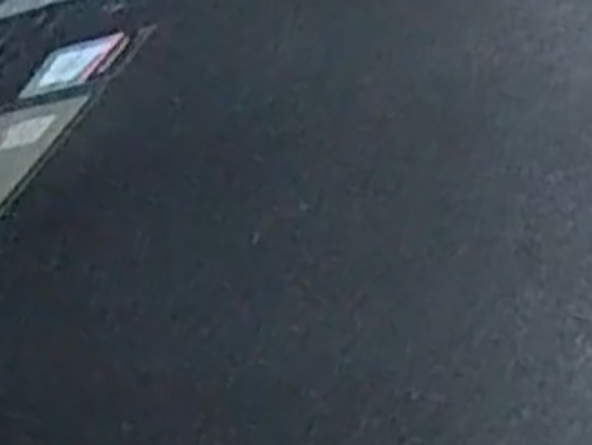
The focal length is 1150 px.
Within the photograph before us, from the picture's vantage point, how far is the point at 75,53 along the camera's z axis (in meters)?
0.193

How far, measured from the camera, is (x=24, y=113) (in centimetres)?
18.3

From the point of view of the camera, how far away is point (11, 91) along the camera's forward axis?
19.5 centimetres

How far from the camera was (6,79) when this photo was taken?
20.3cm

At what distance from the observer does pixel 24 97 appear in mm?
189

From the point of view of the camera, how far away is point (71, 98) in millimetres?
180
